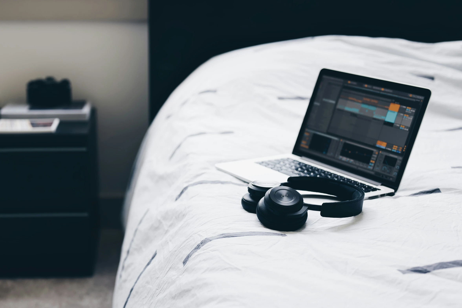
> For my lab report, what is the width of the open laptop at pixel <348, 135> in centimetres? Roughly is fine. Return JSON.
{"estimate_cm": 27}
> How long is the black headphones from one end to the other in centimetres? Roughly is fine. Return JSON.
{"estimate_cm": 19}
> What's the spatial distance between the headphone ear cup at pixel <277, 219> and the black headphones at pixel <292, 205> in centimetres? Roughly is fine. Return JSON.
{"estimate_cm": 3}
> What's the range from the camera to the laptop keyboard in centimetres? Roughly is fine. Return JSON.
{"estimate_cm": 120}
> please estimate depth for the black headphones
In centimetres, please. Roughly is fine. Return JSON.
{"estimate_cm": 91}
